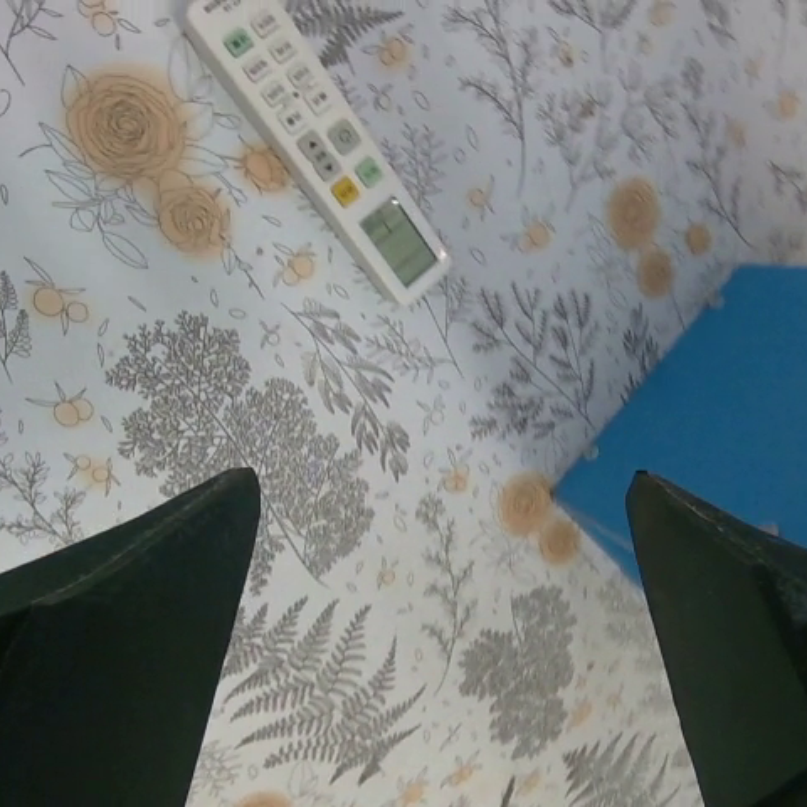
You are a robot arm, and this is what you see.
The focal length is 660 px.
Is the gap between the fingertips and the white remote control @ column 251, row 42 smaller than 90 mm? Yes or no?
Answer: no
